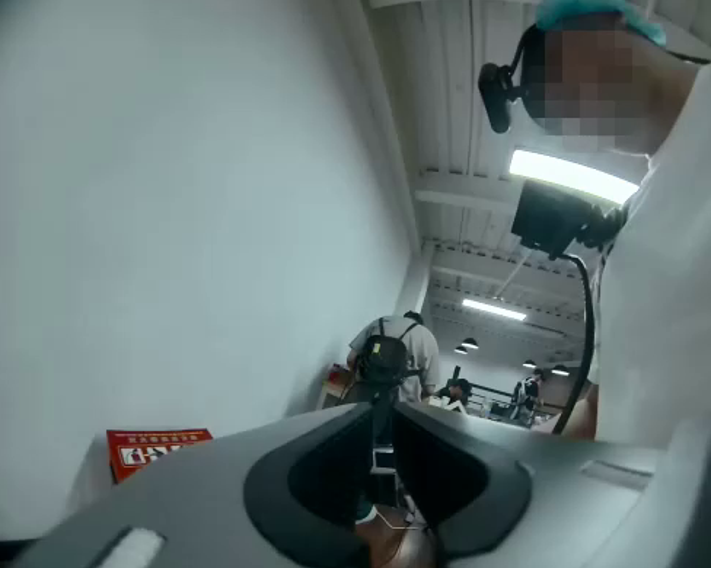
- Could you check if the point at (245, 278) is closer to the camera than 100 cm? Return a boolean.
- True
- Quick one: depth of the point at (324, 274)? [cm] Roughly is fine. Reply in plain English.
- Seen from the camera, the point at (324, 274) lies at a depth of 105 cm.
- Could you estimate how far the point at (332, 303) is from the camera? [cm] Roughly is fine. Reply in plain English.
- From where the picture was taken, the point at (332, 303) is about 114 cm away.
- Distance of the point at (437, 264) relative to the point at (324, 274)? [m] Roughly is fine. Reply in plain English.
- The real-world distance between the point at (324, 274) and the point at (437, 264) is approximately 1.84 m.
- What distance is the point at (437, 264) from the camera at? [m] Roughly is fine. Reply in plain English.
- The distance from the camera to the point at (437, 264) is 2.50 m.
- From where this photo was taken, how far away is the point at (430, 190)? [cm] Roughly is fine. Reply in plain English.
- In camera coordinates, the point at (430, 190) has a depth of 159 cm.
